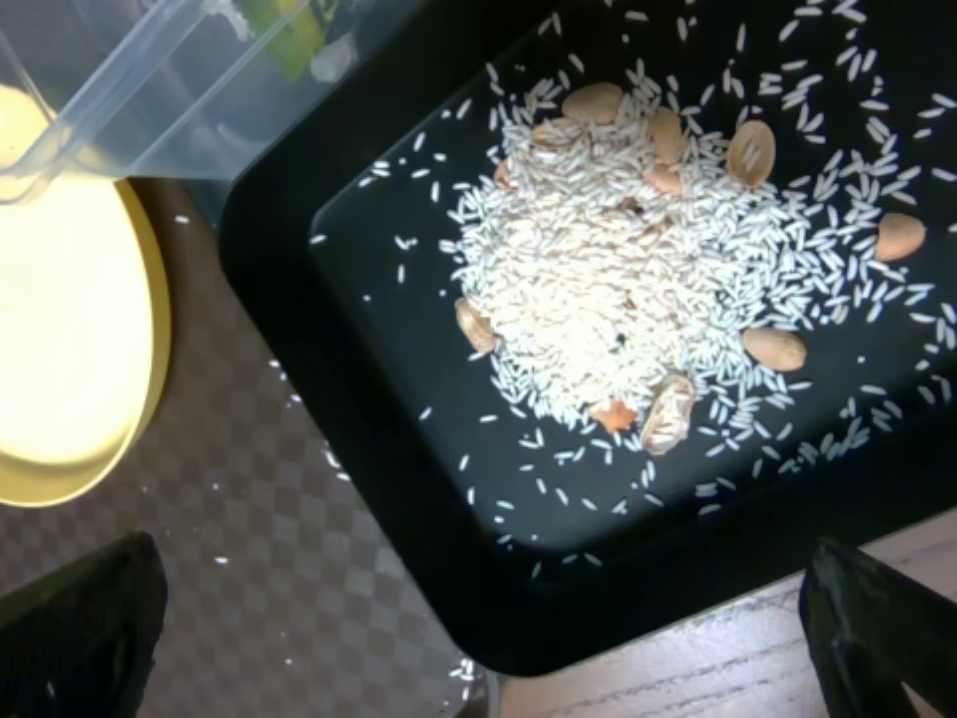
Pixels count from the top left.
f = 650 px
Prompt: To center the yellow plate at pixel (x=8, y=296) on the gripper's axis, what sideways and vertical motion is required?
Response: left 8.7 inches and down 1.1 inches

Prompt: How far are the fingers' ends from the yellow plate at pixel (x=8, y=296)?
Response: 12.2 inches

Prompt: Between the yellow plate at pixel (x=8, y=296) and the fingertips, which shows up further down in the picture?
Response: the fingertips

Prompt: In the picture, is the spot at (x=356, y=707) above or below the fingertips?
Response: below

